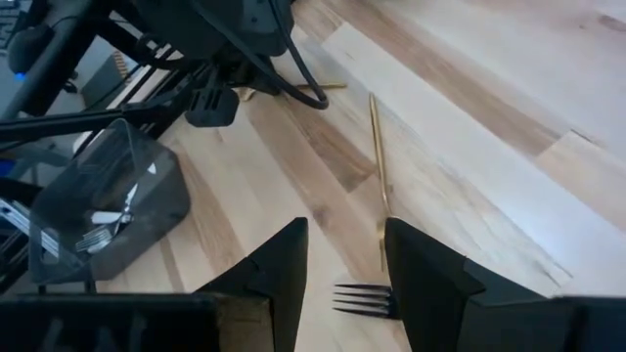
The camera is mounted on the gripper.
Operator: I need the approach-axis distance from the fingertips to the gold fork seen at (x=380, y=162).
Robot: Something like 0.202 m.
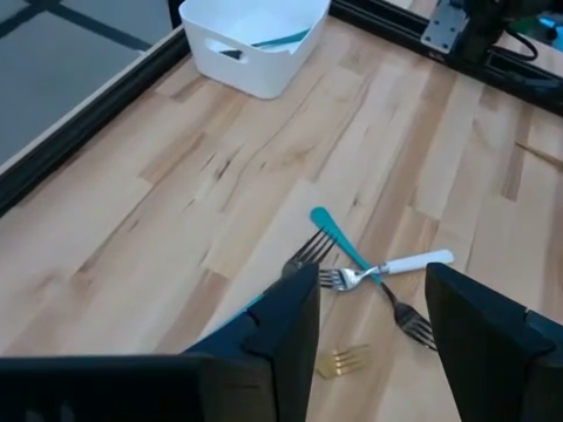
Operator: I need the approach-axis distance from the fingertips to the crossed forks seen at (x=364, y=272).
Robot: Something like 0.258 m.
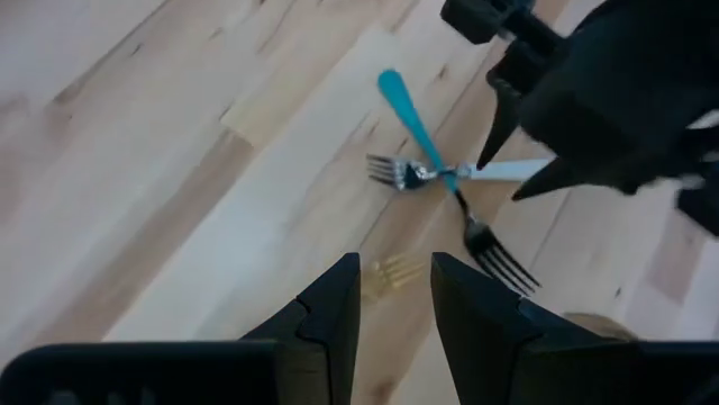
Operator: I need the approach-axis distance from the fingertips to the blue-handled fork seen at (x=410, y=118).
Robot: Something like 0.203 m.
